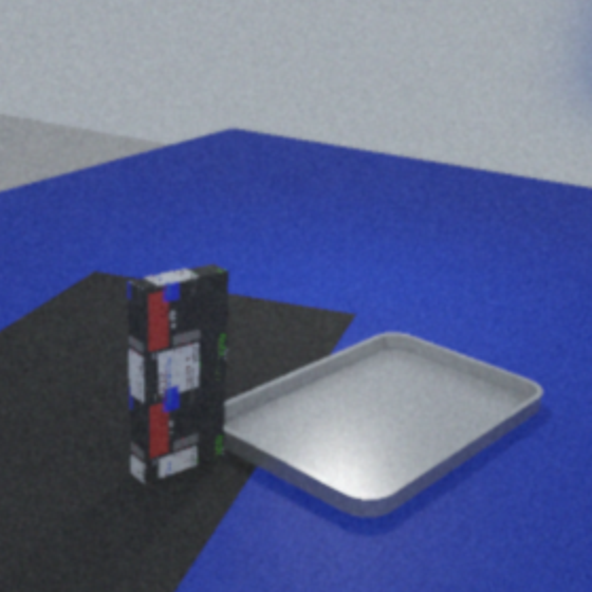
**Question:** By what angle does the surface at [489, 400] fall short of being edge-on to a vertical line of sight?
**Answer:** 90°

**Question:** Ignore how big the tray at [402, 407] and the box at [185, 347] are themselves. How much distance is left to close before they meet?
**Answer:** 0.6 centimeters

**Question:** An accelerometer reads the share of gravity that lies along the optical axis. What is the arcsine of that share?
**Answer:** 21°

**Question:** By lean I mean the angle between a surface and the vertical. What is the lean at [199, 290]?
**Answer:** 0°

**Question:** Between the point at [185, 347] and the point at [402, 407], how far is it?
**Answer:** 26.4 centimeters

